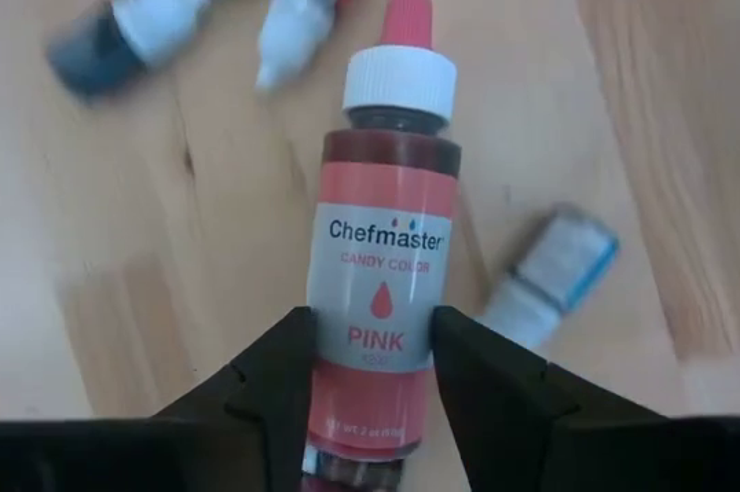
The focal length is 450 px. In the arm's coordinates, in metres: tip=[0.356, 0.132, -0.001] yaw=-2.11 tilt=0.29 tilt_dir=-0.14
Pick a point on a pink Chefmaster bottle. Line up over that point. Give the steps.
Pink Chefmaster bottle: pixel (380, 265)
Spot straight below the gripper: (373, 322)
Gap right in the picture ≈ 0.002 m
Gap up in the picture ≈ 0.015 m
Picture right, in the arm's axes = (cos(yaw), sin(yaw)) = (cos(-2.11), sin(-2.11)) = (-0.513, -0.858)
Picture up, in the arm's axes = (-sin(yaw), cos(yaw)) = (0.858, -0.513)
Move = gap right × picture right + gap up × picture up = 0.002 × (-0.513, -0.858) + 0.015 × (0.858, -0.513) = (0.012, -0.009) m
New position = tip + move = (0.356, 0.132) + (0.012, -0.009) = (0.368, 0.123) m
Distance to move = √(0.012² + (-0.009)²) = 0.015 m
Already lined up (within 0.02 m)? 0.015 < 0.02, so yes
